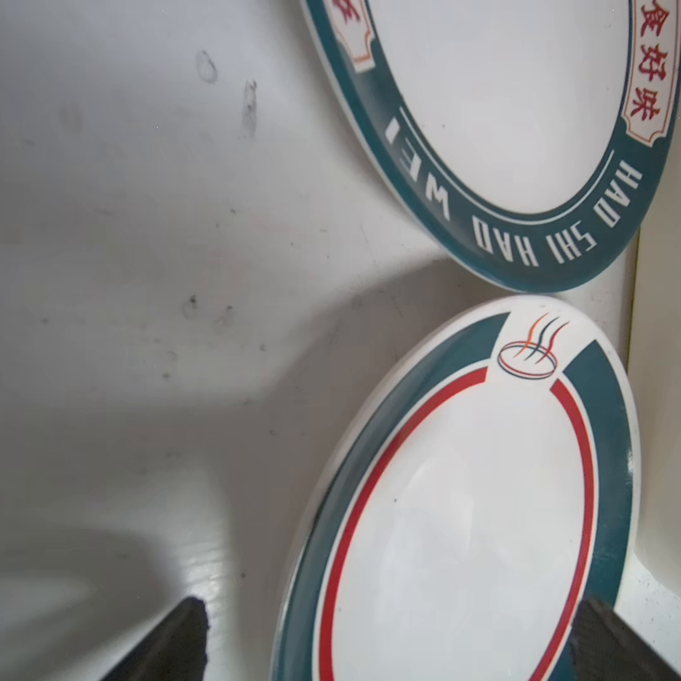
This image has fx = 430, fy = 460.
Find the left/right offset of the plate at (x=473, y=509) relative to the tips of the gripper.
right 1.2 inches
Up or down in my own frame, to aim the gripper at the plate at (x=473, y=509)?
down
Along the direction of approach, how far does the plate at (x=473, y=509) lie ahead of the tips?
about 2.1 inches
